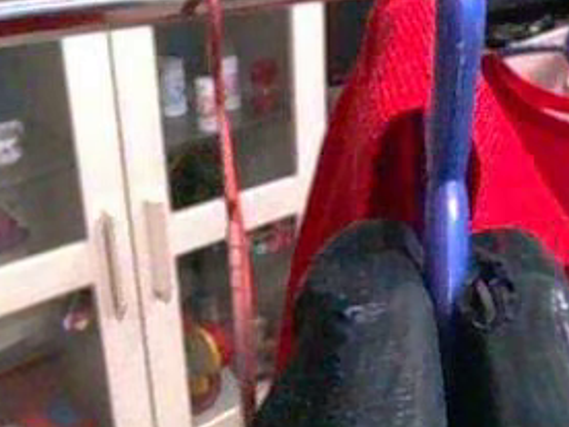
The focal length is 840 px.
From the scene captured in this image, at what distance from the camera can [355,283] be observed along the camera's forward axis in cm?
7.5

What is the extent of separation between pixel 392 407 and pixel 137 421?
1.080 m

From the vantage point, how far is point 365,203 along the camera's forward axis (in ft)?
0.341

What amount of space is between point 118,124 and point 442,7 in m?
0.962

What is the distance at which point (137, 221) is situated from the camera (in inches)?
40.87

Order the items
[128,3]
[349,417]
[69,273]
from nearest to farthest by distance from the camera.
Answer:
1. [349,417]
2. [128,3]
3. [69,273]

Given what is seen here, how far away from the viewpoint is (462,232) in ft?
0.258

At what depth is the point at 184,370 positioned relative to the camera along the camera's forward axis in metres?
1.120

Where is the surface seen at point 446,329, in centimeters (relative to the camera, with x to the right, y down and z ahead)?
(1.5, 1.1, 7.6)

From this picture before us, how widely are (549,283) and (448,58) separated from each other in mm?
22

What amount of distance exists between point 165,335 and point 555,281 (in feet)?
3.412

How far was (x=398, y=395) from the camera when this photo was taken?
6.3 cm

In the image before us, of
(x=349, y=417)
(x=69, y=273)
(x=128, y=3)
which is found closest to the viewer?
(x=349, y=417)

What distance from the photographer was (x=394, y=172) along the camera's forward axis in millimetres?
103

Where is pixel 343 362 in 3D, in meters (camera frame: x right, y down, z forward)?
(0.005, 0.012, 0.066)

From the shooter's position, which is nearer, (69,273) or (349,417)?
(349,417)

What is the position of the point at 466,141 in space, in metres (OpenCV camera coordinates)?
(0.017, -0.007, 0.078)

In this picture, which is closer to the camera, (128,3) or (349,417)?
(349,417)

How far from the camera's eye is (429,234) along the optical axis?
0.079 meters

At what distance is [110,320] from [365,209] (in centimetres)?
97.0

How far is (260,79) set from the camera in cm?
119.3

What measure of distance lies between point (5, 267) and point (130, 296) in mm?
152
